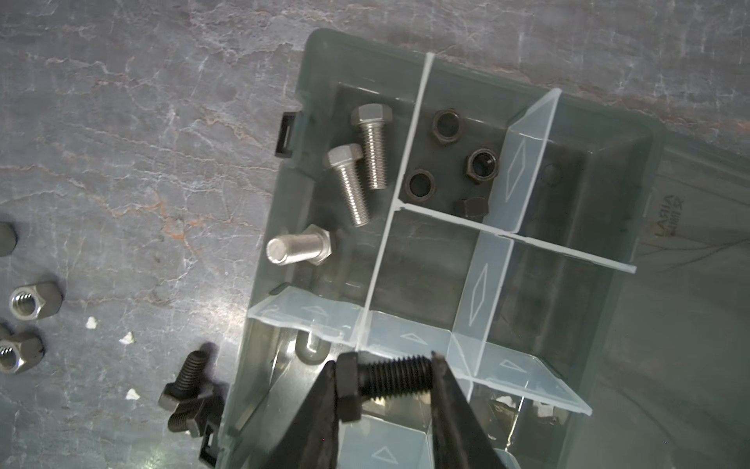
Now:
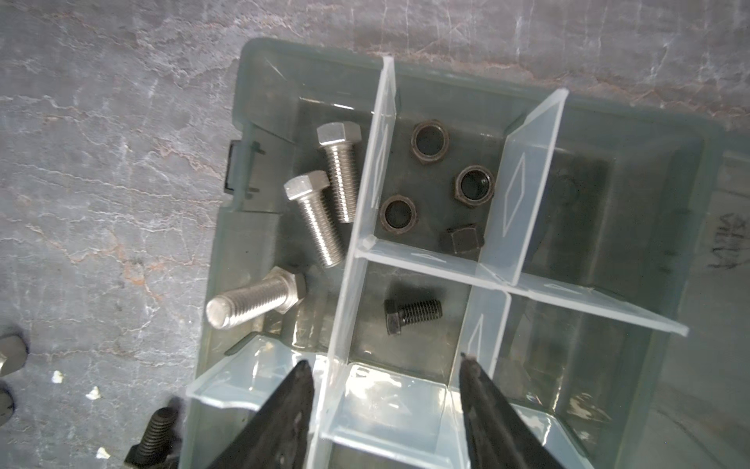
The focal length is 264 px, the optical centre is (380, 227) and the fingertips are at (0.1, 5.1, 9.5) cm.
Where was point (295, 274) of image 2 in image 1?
[329, 231]
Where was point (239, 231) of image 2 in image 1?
[290, 189]
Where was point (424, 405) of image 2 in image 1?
[435, 340]
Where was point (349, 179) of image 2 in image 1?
[380, 153]
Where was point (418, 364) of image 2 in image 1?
[427, 313]
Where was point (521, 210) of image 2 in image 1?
[521, 180]
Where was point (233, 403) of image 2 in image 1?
[287, 323]
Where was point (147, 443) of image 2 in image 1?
[184, 378]
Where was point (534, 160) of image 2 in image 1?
[532, 143]
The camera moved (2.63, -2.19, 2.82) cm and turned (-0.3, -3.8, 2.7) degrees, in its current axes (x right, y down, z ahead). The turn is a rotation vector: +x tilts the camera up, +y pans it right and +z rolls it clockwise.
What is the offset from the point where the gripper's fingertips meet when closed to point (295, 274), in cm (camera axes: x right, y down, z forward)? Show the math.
Same point in image 1: (329, 231)
Lens distortion: small
With the camera's turn undone = (329, 231) rotated by (0.3, 3.8, -2.7) degrees = (347, 232)
Disparity in x = 347 - 295 = 52 px
Pixels from centre = 347 - 380 = -33 px
Depth = (focal length * move right - pixels from centre * move ahead) / disparity = (264 * 2.63 - (-33) * 2.82) / 52 = (694.32 - (-93.06)) / 52 = 787.38 / 52 = 15.1 cm
Right of the camera ~ -4.8 cm
Down from the camera ~ 2.5 cm
Offset = (right, down, depth) - fingertips = (-4.8, 2.5, 15.1) - (0.1, 5.1, 9.5) = (-4.9, -2.6, 5.6) cm
Between the fingers? no
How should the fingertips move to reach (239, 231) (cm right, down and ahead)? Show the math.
Same point in image 1: (290, 189)
Lens distortion: small
With the camera's turn undone = (290, 189) rotated by (0.3, 3.8, -2.7) degrees = (307, 192)
Disparity in x = 307 - 239 = 68 px
Pixels from centre = 307 - 380 = -73 px
Depth = (focal length * move right - pixels from centre * move ahead) / disparity = (264 * 2.63 - (-73) * 2.82) / 68 = (694.32 - (-205.86)) / 68 = 900.18 / 68 = 13.2 cm
Right of the camera = (x - centre x) * depth / focal length = (239 - 380) * 13.2 / 264 = -7.0 cm
Down from the camera = (y - centre y) * depth / focal length = (231 - 227) * 13.2 / 264 = 0.2 cm
Offset = (right, down, depth) - fingertips = (-7.0, 0.2, 13.2) - (0.1, 5.1, 9.5) = (-7.1, -4.9, 3.7) cm
Between the fingers? no
